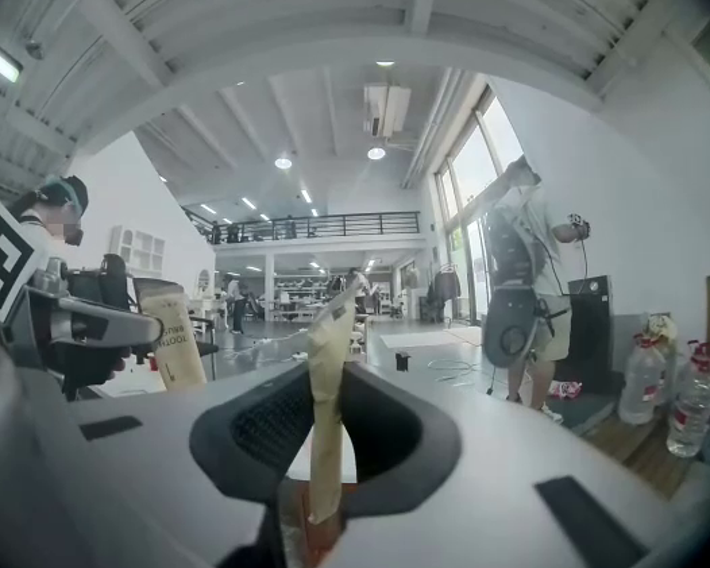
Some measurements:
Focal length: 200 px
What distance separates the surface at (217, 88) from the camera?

~2.74 metres

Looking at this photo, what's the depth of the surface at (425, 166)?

~4.78 metres

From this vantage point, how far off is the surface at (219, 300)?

~4.34 metres

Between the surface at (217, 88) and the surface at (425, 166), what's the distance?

~5.49 metres

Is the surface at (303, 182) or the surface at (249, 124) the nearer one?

the surface at (249, 124)

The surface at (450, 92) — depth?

~2.63 metres

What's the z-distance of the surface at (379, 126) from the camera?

~3.73 metres

